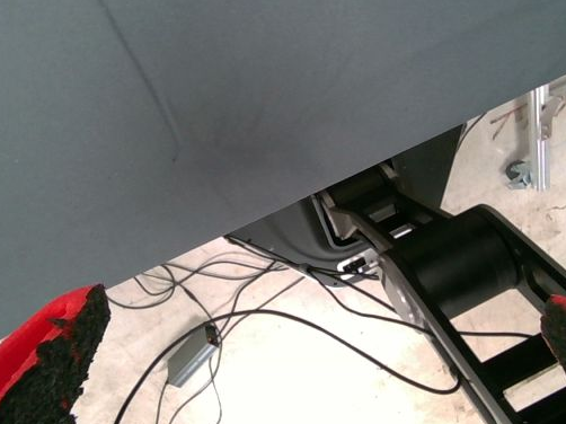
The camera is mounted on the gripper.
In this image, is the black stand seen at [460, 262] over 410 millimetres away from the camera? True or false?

True.

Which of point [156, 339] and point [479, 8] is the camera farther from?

Point [156, 339].

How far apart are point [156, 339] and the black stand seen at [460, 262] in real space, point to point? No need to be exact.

Around 1251 millimetres.

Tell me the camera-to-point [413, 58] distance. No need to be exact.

Around 285 millimetres.

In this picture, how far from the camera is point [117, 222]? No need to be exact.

Around 284 millimetres.

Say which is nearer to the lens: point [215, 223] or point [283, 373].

Point [215, 223].

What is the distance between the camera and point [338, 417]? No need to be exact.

Around 2020 millimetres.

